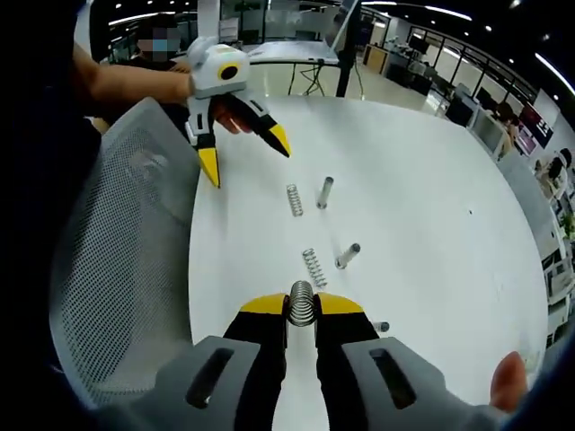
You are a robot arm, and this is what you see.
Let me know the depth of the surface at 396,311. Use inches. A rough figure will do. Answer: 8 inches
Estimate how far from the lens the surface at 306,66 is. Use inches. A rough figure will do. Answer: 88 inches
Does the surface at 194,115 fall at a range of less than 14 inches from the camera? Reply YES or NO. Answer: YES
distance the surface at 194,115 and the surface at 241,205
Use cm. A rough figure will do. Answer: 15 centimetres
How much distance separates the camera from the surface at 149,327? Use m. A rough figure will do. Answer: 0.15 metres
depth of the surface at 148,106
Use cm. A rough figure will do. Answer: 20 centimetres
